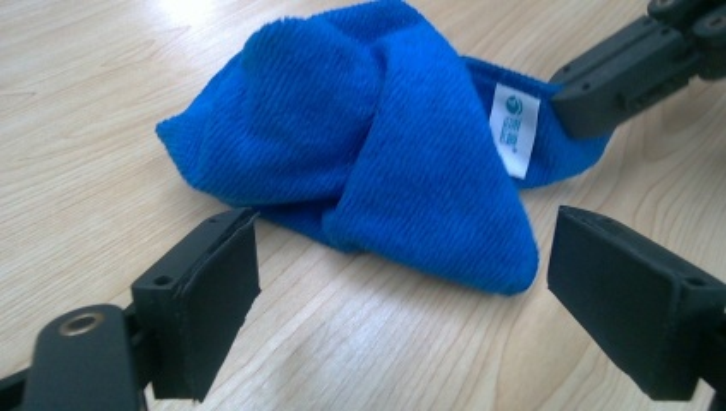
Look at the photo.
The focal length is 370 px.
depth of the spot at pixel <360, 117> 12.9 cm
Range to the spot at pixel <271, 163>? 12.9 cm
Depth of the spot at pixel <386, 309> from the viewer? 14.0 cm
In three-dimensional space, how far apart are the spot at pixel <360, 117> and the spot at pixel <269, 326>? 8.2 cm
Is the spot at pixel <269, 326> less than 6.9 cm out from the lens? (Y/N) N
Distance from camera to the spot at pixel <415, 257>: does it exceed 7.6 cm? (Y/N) Y
